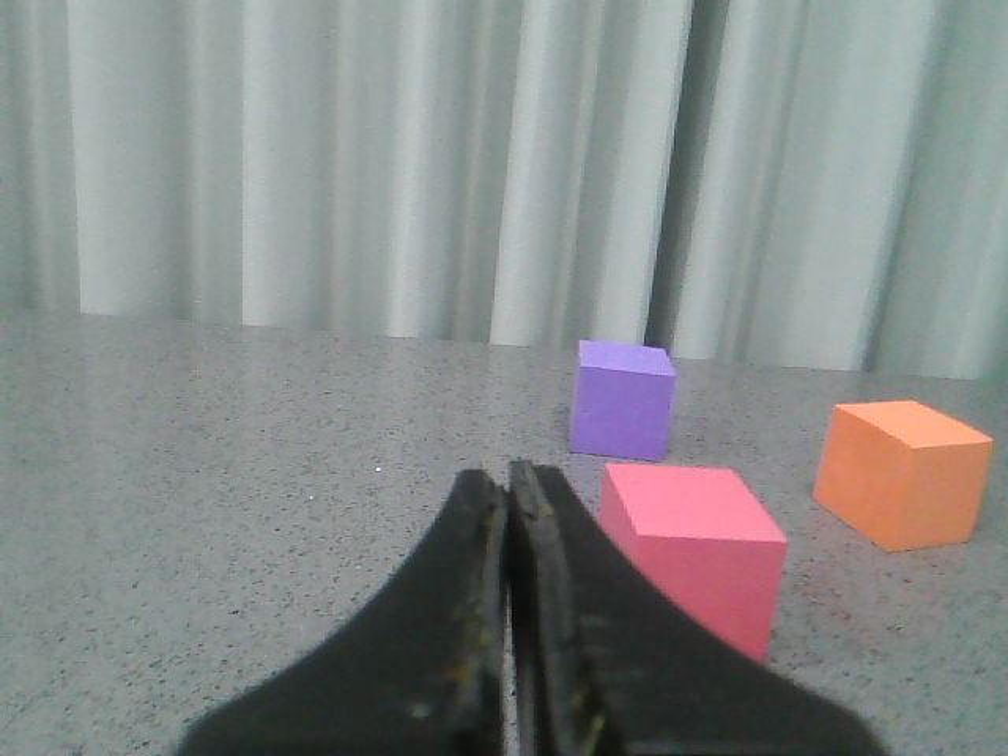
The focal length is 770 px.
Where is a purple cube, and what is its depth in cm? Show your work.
Position in the image: (621, 416)
Endpoints: (575, 395), (671, 406)
Apparent span = √((671 - 575)² + (406 - 395)²) = 97 px
True span ≈ 6.1 cm
Distance = focal length × true span / apparent span = 770 × 6.1 / 97 = 48.4 cm
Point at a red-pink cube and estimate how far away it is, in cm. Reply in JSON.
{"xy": [690, 526], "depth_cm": 30.2}
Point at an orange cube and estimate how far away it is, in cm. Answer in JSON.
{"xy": [901, 468], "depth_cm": 40.9}
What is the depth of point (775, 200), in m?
0.72
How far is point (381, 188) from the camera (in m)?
0.70
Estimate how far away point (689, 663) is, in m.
0.06
